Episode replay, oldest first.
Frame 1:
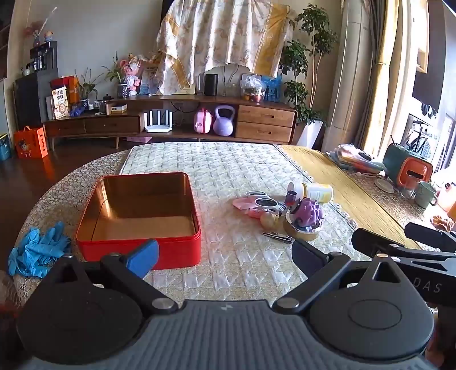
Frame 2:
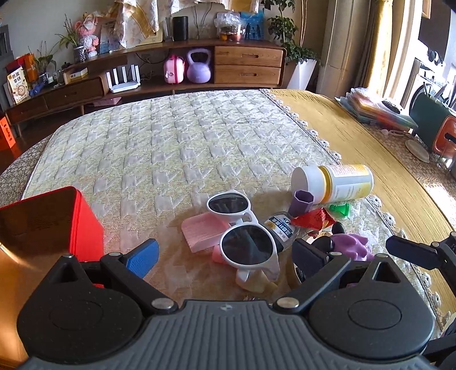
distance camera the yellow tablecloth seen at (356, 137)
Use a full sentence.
The z-distance from the camera to the yellow tablecloth seen at (356, 137) is 37.7 centimeters.

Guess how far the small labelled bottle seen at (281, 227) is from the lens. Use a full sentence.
The camera sees the small labelled bottle seen at (281, 227) at a depth of 20.3 centimeters.

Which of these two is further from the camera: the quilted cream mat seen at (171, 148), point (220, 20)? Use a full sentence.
Out of the quilted cream mat seen at (171, 148) and point (220, 20), the one further from the camera is point (220, 20).

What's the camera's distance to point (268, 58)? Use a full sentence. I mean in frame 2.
The estimated depth of point (268, 58) from the camera is 131.9 centimeters.

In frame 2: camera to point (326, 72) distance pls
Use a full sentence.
The photo places point (326, 72) at a depth of 143.7 centimeters.

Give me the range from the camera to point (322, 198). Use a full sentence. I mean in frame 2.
In camera coordinates, point (322, 198) has a depth of 22.1 centimeters.

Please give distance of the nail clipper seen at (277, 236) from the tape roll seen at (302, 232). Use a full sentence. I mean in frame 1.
As the crow flies, the nail clipper seen at (277, 236) to the tape roll seen at (302, 232) is 4.5 centimeters.

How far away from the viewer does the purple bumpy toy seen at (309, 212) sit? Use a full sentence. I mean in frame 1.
The estimated depth of the purple bumpy toy seen at (309, 212) from the camera is 34.1 centimeters.

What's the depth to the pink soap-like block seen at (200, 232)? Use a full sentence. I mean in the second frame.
From where the picture was taken, the pink soap-like block seen at (200, 232) is about 20.3 centimeters away.

